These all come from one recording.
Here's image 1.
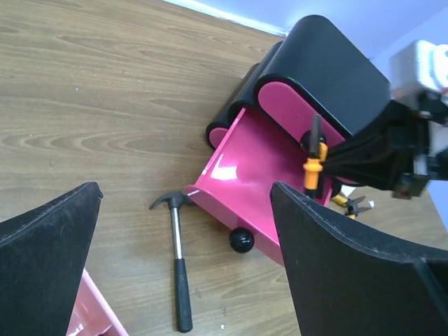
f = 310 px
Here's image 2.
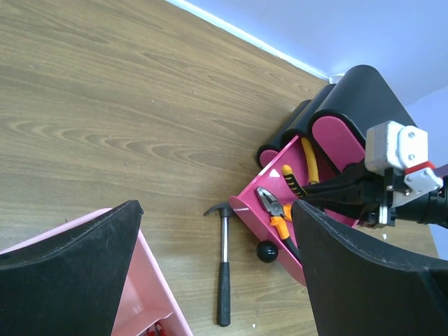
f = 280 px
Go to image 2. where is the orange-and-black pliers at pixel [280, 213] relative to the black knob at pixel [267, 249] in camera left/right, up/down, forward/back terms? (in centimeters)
right: 2.5, up: 4.4, forward: 2.9
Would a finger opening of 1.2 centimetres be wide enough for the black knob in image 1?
Nope.
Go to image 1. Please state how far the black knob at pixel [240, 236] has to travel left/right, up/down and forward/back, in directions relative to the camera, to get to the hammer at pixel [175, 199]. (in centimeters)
left: 7.9, up: 3.5, forward: 5.1
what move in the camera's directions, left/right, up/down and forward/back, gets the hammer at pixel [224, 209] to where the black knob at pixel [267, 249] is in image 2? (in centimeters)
right: 5.7, down: 4.8, back: 4.0
